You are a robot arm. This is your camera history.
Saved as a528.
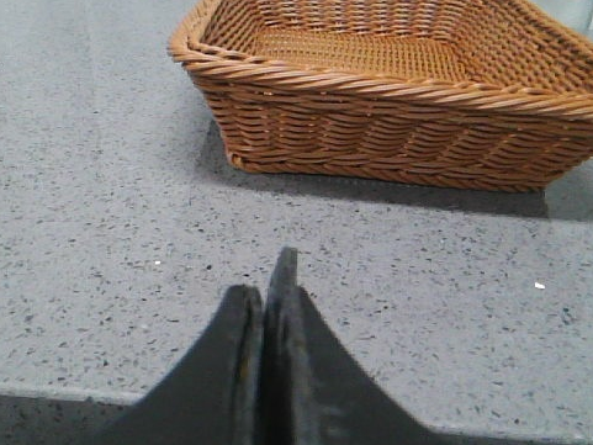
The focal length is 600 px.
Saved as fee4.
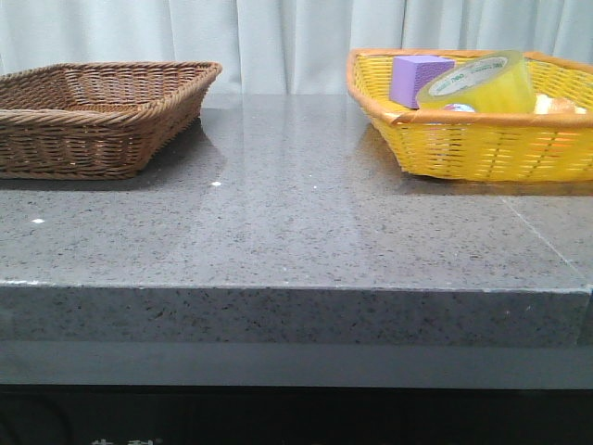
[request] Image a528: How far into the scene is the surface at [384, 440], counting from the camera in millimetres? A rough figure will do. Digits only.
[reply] 63
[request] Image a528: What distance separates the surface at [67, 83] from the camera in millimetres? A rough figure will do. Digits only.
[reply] 406
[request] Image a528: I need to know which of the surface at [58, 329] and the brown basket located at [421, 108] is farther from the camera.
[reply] brown basket located at [421, 108]
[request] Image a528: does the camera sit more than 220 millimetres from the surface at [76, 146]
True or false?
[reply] True
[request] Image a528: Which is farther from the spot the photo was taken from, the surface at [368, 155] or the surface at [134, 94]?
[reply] surface at [134, 94]
